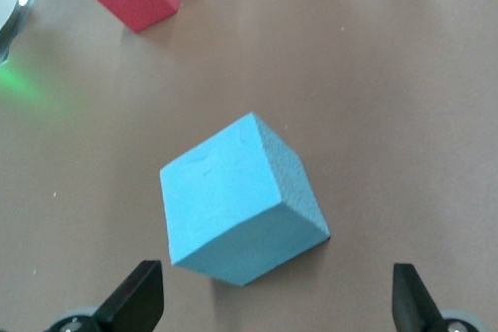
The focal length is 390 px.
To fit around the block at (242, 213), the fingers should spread 87 mm.
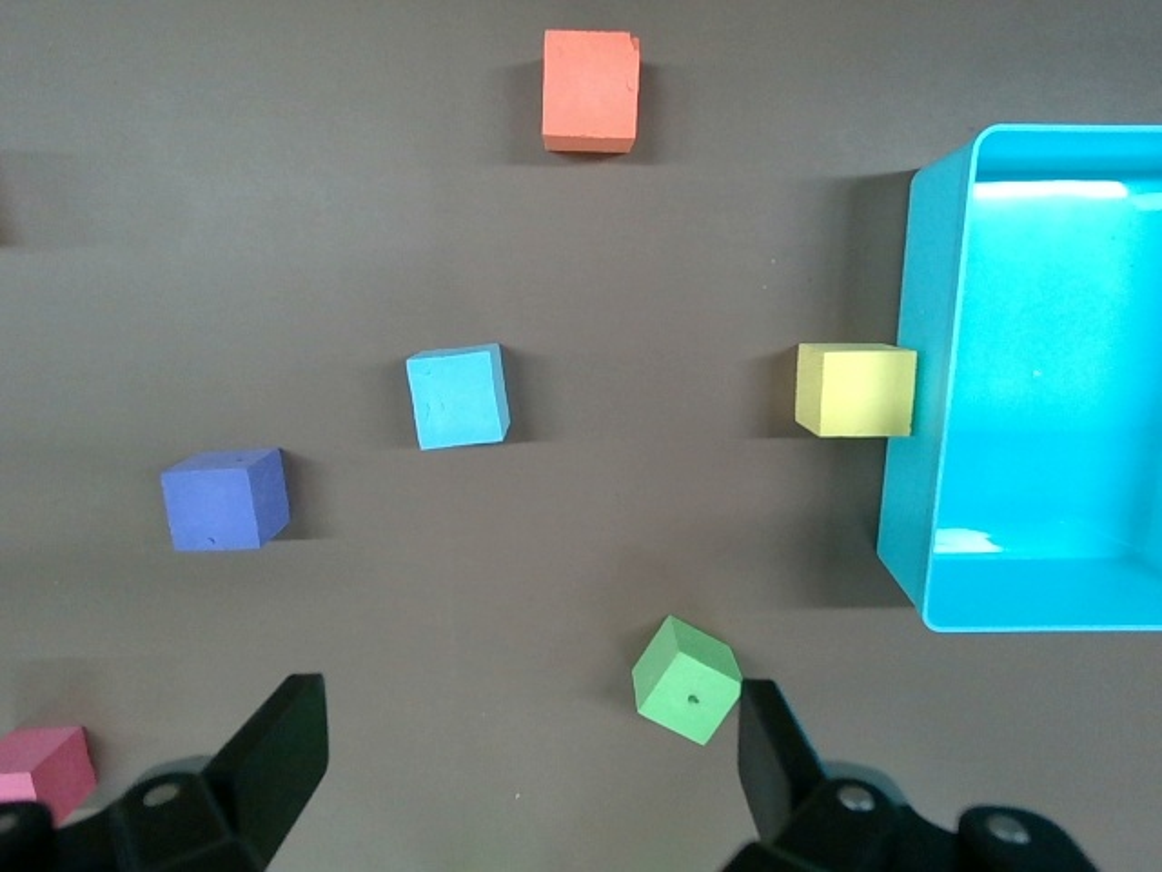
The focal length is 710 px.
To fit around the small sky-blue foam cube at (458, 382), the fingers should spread 63 mm.
